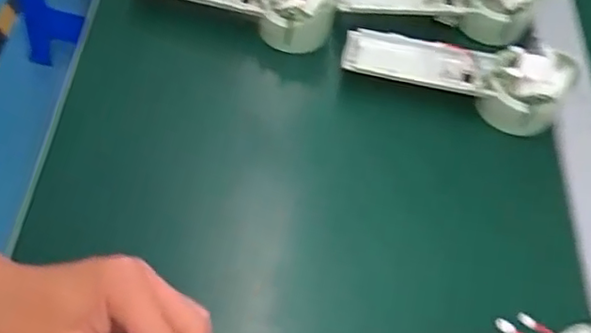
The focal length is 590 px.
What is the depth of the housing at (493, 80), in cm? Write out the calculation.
Edge pixels: (341, 58), (574, 83)
True span ≈ 19.2 cm
Span in the image = √((574 - 341)² + (83 - 58)²) = 234 px
Distance = focal length × true span / span in the image = 590 × 19.2 / 234 = 48.4 cm
